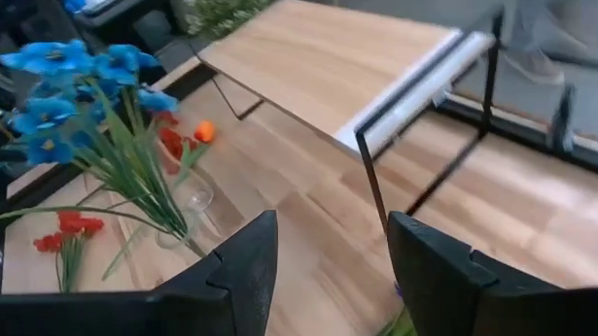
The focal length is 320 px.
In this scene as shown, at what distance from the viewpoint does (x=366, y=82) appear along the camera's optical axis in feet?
1.124

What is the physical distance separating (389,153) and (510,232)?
184 mm

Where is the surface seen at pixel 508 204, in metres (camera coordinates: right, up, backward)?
(0.242, -0.042, -0.355)

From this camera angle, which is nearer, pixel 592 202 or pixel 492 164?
pixel 592 202

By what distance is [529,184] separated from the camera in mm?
360

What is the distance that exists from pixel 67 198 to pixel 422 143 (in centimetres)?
72.0

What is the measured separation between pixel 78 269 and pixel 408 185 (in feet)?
1.800

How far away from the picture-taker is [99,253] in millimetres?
537

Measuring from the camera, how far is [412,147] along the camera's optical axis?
45.4 centimetres

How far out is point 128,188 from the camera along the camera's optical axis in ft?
0.922

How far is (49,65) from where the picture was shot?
0.204 m

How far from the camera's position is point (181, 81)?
2.697ft

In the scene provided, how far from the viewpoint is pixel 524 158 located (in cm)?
38.2

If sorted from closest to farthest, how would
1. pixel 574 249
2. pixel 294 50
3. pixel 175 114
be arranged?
pixel 574 249
pixel 294 50
pixel 175 114

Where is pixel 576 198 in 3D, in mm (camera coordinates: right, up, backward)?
(303, -34, -333)

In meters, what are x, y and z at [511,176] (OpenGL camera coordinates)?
(0.260, -0.010, -0.374)

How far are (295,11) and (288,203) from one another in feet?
1.053

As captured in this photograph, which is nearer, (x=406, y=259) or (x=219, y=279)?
(x=219, y=279)

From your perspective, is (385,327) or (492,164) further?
(492,164)

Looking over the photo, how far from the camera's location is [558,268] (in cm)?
29.9

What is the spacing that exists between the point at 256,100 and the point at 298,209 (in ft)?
1.014

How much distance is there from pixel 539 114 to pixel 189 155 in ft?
1.851

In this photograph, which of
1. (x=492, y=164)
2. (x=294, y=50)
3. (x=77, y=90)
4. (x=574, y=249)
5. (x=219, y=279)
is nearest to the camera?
(x=219, y=279)
